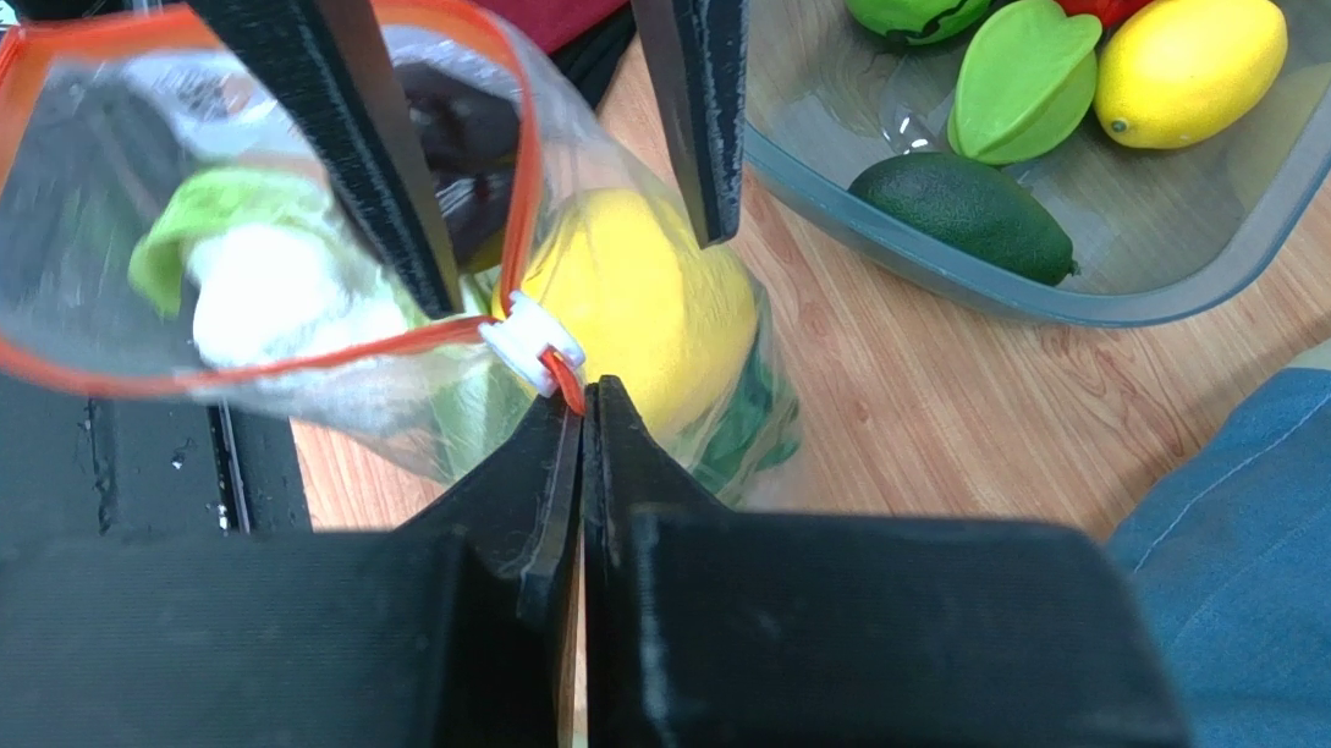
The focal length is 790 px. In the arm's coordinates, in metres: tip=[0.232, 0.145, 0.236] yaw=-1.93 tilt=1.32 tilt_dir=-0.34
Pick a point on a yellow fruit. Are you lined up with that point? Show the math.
Yellow fruit: pixel (1195, 53)
Where the gripper would land if lowered vertically: (577, 395)
Offset right in the picture ≈ 0.265 m
Offset up in the picture ≈ 0.203 m
Picture right, in the arm's axes = (cos(yaw), sin(yaw)) = (cos(-1.93), sin(-1.93)) = (-0.352, -0.936)
Picture up, in the arm's axes = (-sin(yaw), cos(yaw)) = (0.936, -0.352)
Move = offset right * picture right + offset up * picture up = 0.265 * (-0.352, -0.936) + 0.203 * (0.936, -0.352) = (0.097, -0.319) m
Target = tip + move = (0.232, 0.145) + (0.097, -0.319) = (0.329, -0.174) m
Length of the move = sqrt(0.097^2 + (-0.319)^2) = 0.333 m
Lined up (within 0.02 m)? 0.333 >= 0.02, so no
